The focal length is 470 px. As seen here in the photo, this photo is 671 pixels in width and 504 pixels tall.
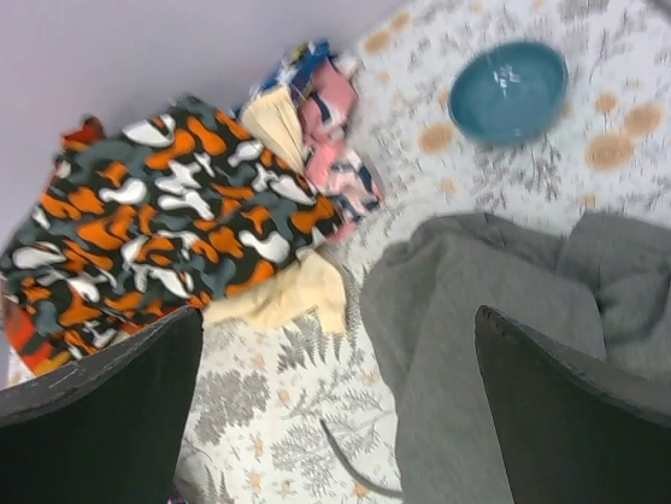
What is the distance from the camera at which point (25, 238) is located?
514 mm

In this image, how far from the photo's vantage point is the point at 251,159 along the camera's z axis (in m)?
0.545

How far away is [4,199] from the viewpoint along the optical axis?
74.4cm

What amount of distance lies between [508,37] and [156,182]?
430 millimetres

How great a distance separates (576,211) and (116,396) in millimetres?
436

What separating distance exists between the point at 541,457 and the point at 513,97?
467 mm

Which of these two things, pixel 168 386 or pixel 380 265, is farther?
pixel 380 265

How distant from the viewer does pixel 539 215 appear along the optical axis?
0.448m

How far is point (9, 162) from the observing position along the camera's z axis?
693 mm

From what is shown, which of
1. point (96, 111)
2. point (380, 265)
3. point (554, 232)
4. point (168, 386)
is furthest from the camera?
point (96, 111)

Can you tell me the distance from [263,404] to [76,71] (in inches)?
19.03

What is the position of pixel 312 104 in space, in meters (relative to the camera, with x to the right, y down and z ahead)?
(-0.029, -0.187, 0.602)

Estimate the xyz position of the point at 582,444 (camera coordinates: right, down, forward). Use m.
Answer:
(0.044, 0.034, 0.081)

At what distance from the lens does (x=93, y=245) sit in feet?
1.650

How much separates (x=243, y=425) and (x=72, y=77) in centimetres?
49.2

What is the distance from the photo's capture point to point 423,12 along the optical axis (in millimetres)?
626

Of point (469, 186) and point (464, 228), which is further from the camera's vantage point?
point (469, 186)

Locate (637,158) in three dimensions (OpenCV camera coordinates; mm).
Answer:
(274, -84, 418)

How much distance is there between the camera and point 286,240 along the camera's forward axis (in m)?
0.506

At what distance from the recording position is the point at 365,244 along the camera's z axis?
54.3 centimetres

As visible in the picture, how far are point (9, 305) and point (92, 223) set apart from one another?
203 millimetres

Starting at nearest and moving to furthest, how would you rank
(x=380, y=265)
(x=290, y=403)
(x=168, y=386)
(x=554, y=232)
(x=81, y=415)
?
(x=81, y=415) < (x=168, y=386) < (x=554, y=232) < (x=380, y=265) < (x=290, y=403)

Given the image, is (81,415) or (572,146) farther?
(572,146)
